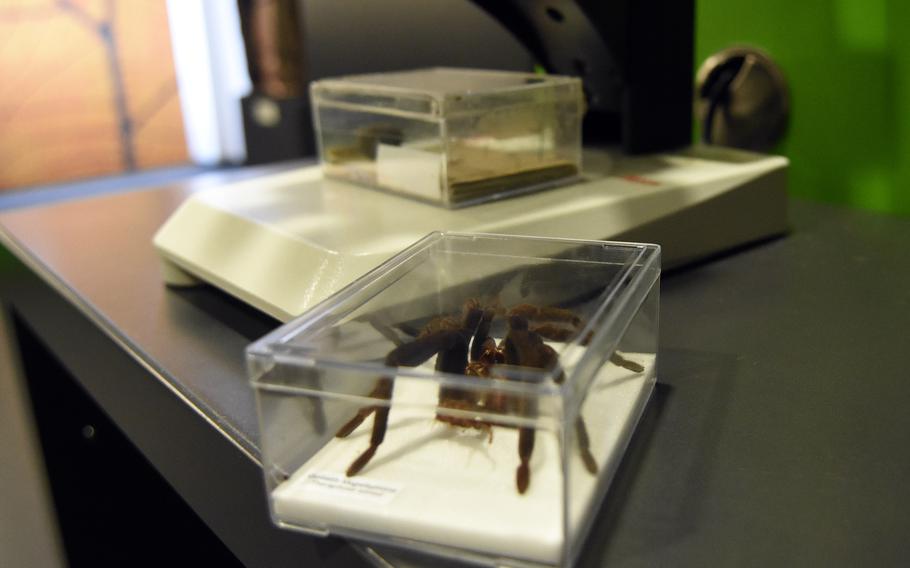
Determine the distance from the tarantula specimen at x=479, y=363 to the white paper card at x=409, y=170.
around 17.0 centimetres
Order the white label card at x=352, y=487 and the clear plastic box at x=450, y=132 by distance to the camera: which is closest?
the white label card
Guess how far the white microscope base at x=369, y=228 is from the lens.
around 51.8 centimetres
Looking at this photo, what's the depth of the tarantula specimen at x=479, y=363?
around 41.5 centimetres
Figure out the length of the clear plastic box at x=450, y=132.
around 11.9 centimetres
